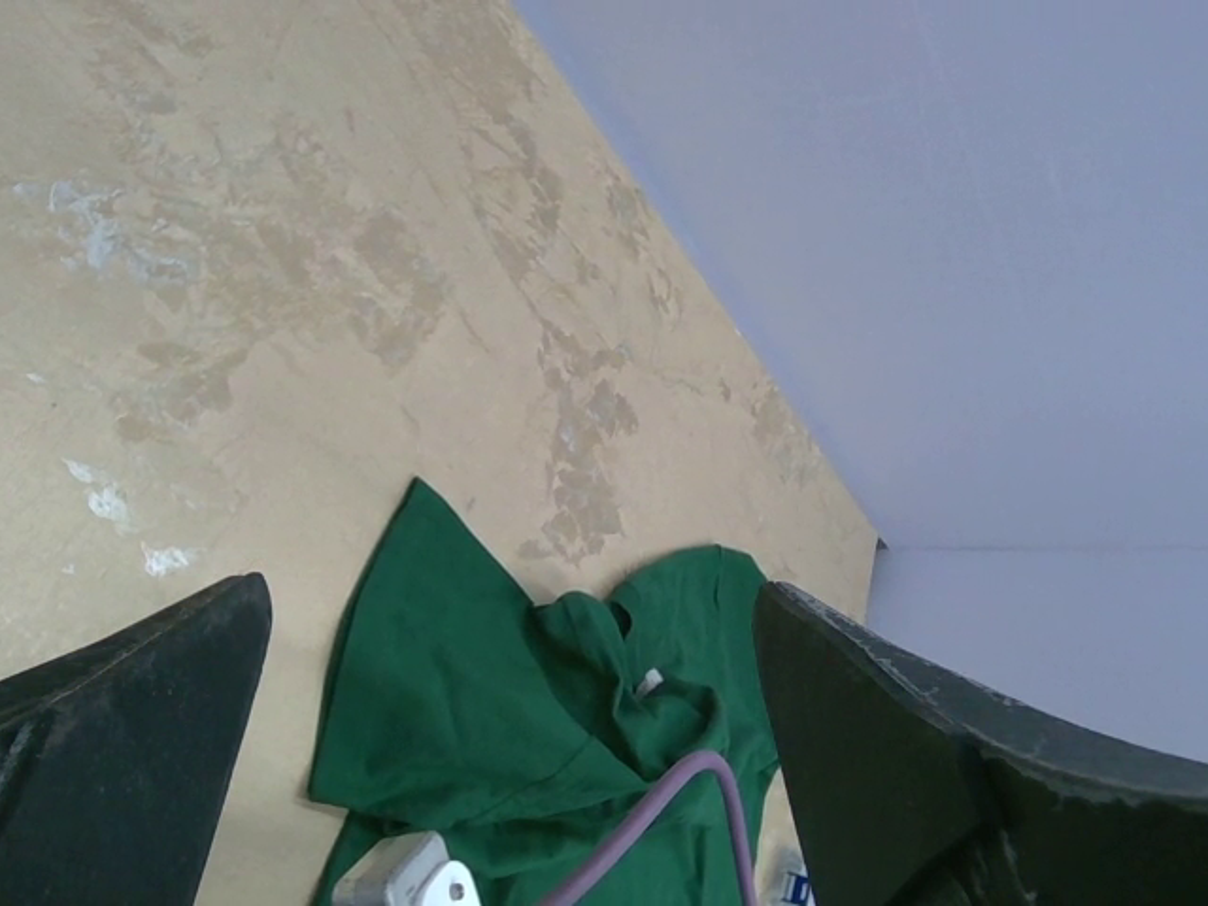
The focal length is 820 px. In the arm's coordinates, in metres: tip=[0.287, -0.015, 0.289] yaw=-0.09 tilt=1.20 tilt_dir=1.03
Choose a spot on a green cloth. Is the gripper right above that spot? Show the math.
Green cloth: at (491, 740)
Going straight down, the gripper lands at: (17, 584)
Error right in the picture ≈ 0.214 m
Error up in the picture ≈ -0.081 m
Picture right, in the arm's axes = (cos(yaw), sin(yaw)) = (cos(-0.09), sin(-0.09)) = (0.996, -0.090)
Picture up, in the arm's axes = (-sin(yaw), cos(yaw)) = (0.090, 0.996)
Move = error right · picture right + error up · picture up = 0.214 · (0.996, -0.090) + (-0.081) · (0.090, 0.996) = (0.206, -0.100) m
New position = tip + move = (0.287, -0.015) + (0.206, -0.100) = (0.493, -0.115) m
Length of the move = √(0.206² + (-0.100)²) = 0.229 m
Lined up (within 0.02 m)? 0.229 ≥ 0.02, so no
